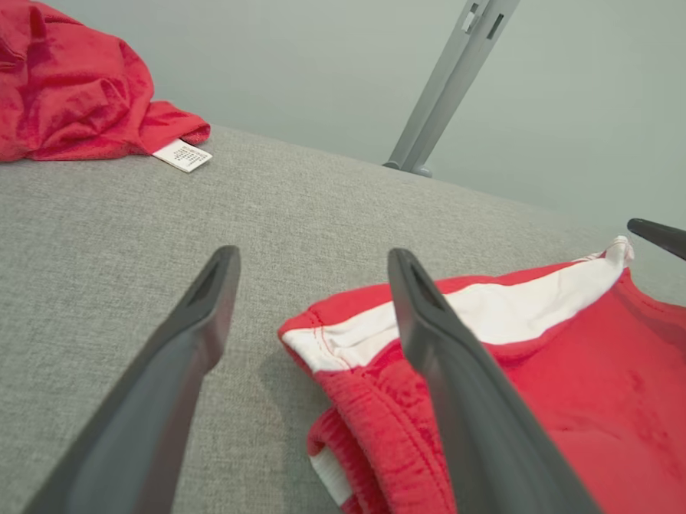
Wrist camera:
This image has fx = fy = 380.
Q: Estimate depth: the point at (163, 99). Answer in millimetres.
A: That's 550mm.
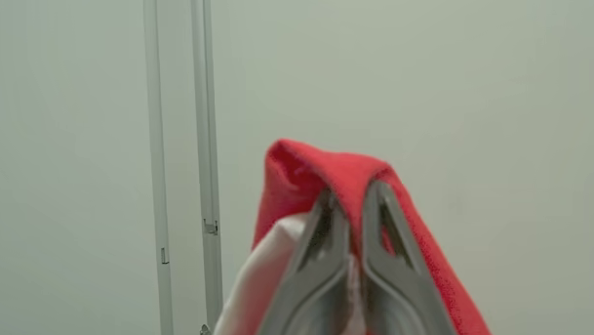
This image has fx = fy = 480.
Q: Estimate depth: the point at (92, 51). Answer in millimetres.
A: That's 947mm.
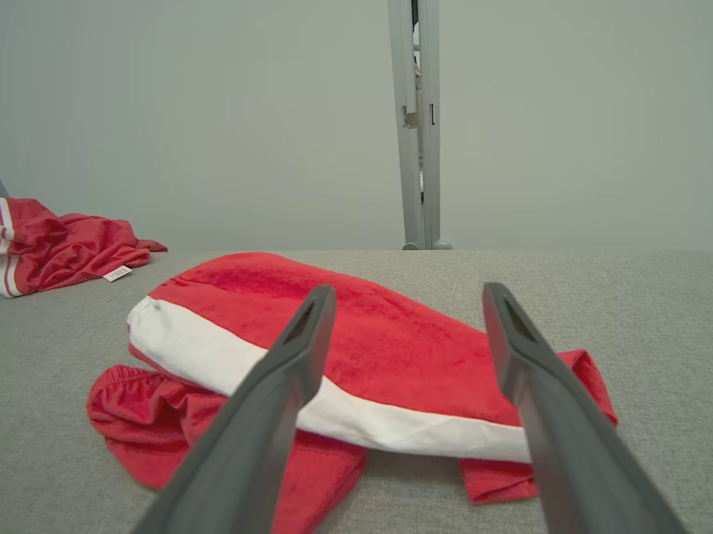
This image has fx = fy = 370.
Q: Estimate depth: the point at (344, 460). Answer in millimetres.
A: That's 189mm.
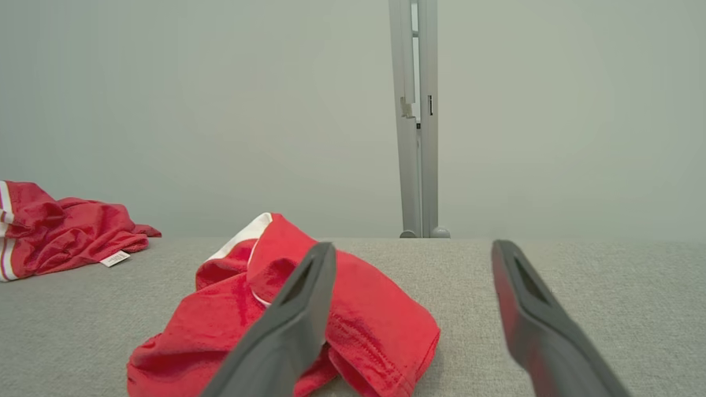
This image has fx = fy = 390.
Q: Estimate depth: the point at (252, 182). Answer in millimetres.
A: That's 839mm.
